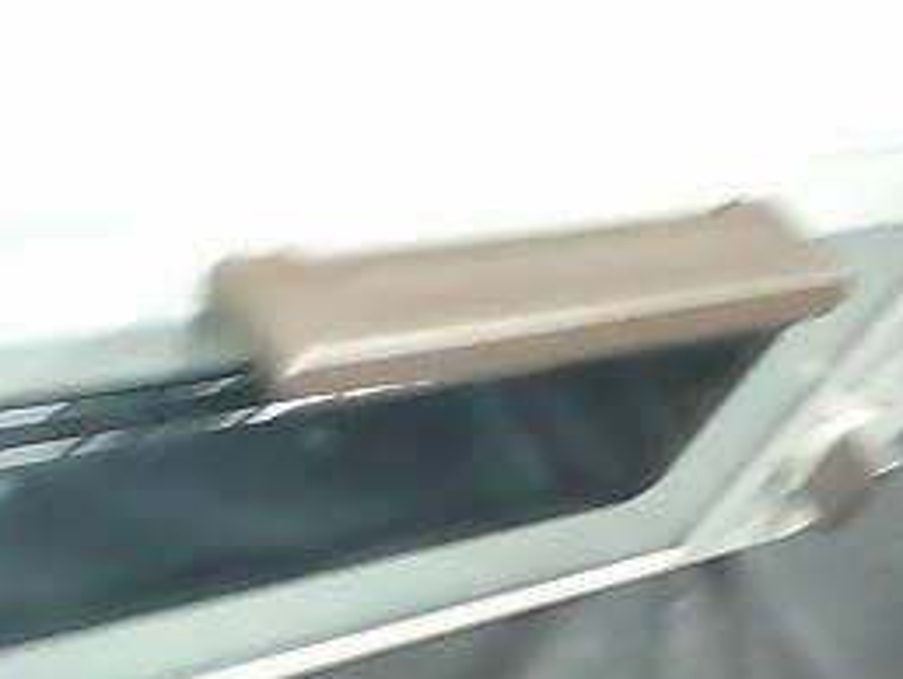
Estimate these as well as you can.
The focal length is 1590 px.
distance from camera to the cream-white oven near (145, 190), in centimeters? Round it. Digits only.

24

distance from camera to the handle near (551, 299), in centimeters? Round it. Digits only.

28

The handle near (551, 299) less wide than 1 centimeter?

Nope

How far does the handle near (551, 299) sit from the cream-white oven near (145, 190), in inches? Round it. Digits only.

3

